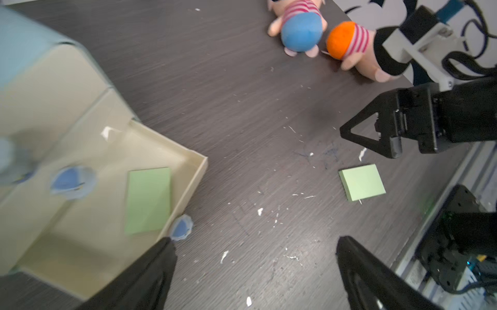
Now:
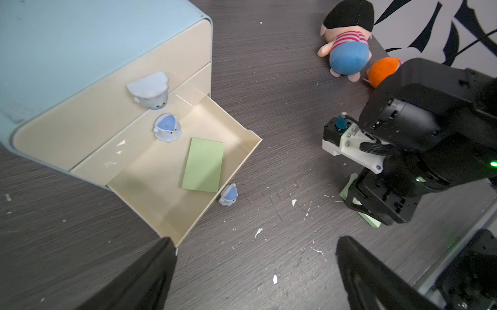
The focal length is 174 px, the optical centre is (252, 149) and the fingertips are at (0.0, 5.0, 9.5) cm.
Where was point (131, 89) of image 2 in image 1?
out of view
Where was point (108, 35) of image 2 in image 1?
out of view
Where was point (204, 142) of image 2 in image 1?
[145, 173]
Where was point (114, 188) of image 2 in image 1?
[27, 266]
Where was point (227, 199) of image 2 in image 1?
[177, 235]
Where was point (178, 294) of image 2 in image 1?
out of view
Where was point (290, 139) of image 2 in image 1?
[248, 141]
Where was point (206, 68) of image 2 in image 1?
[109, 95]
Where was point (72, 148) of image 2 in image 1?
out of view
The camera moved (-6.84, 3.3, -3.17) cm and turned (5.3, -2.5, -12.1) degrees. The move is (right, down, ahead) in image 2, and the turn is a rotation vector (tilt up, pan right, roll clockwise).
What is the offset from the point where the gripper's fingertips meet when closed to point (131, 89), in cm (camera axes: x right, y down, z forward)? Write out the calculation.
Same point in image 1: out of view, so can't triangulate
Depth by eye ~ 13.1 cm
Right of the camera ~ -9.2 cm
Down from the camera ~ -4.2 cm
Offset = (right, down, depth) - fingertips = (-9.2, -4.2, 13.1) - (0.0, 5.0, 9.5) = (-9.2, -9.2, 3.6) cm
Between the fingers? no
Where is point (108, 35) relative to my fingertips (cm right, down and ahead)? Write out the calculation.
Same point in image 1: out of view, so can't triangulate
Depth by eye ~ 12.6 cm
Right of the camera ~ -10.6 cm
Down from the camera ~ -7.8 cm
Offset = (right, down, depth) - fingertips = (-10.6, -7.8, 12.6) - (0.0, 5.0, 9.5) = (-10.6, -12.8, 3.1) cm
Between the fingers? no
